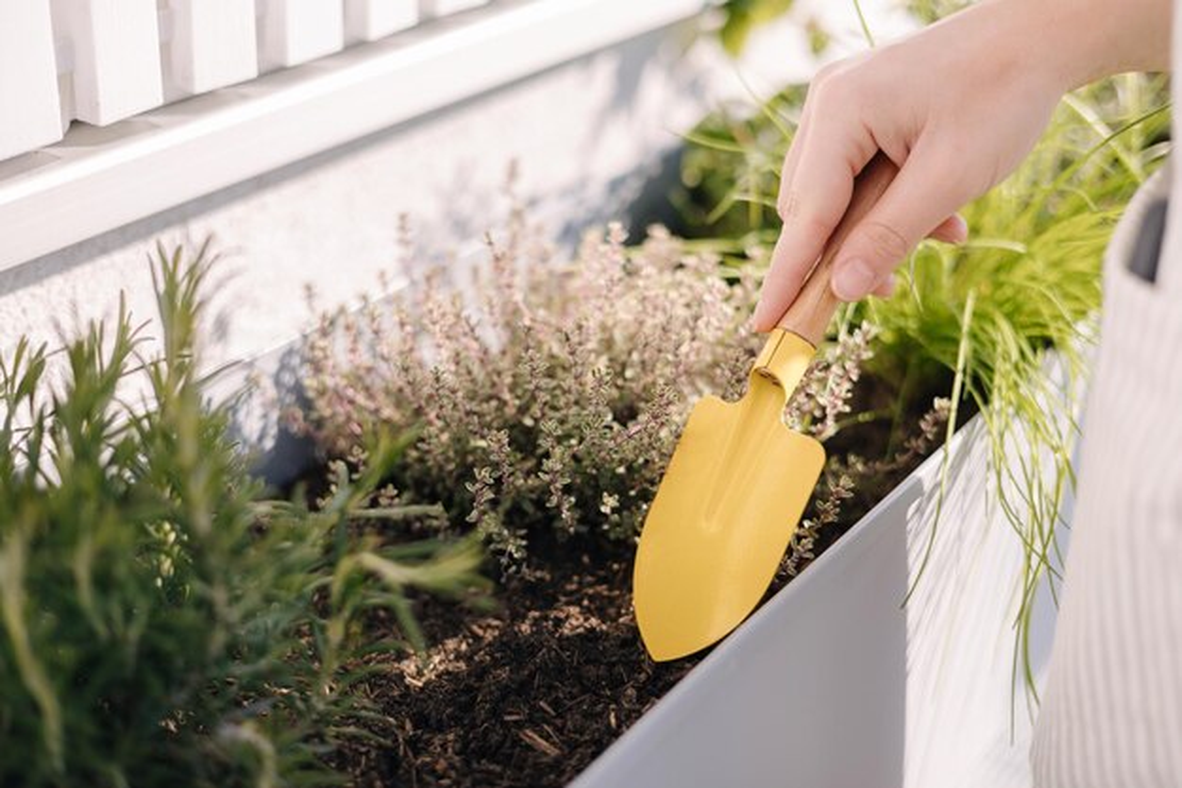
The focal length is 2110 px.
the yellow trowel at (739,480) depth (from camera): 31.6 inches
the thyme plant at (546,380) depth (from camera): 33.1 inches
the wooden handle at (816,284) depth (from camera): 31.1 inches
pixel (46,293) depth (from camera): 31.2 inches
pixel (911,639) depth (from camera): 33.1 inches
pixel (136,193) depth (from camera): 31.1 inches
